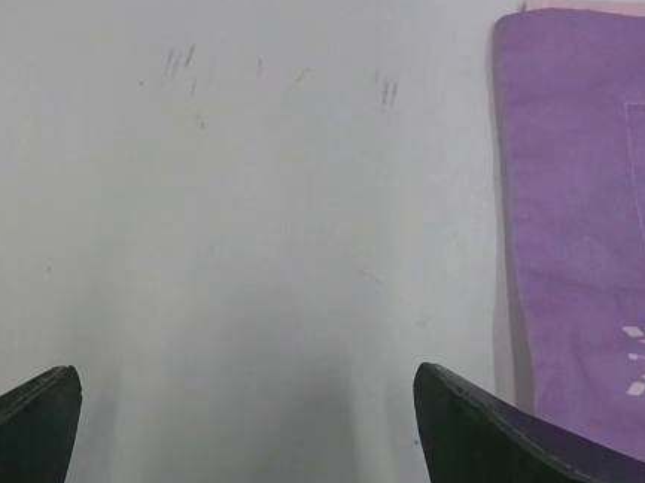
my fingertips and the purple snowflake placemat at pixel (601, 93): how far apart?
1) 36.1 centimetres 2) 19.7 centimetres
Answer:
2) 19.7 centimetres
